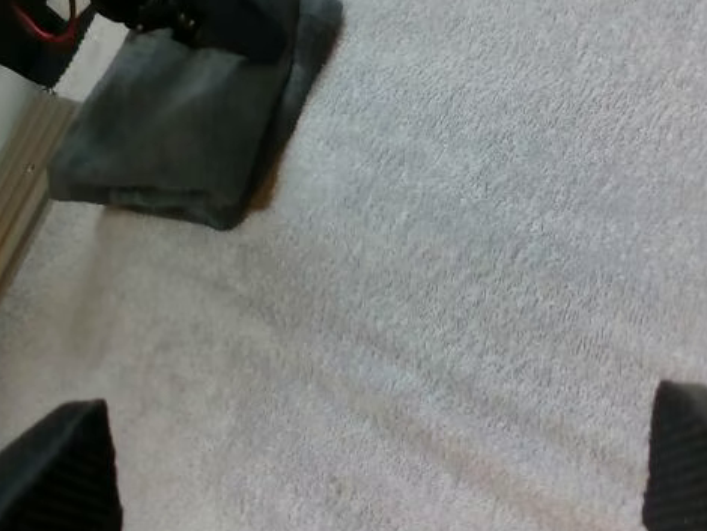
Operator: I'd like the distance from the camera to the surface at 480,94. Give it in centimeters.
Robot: Approximately 48.0 cm
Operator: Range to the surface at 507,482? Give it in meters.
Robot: Approximately 0.391 m
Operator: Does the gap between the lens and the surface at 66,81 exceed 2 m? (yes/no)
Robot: No
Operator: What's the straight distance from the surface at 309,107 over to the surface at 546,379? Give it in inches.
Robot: Approximately 9.4 in
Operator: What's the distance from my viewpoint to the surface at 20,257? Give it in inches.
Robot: Approximately 26.8 in
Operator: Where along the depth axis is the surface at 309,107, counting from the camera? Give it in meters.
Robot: Approximately 0.554 m
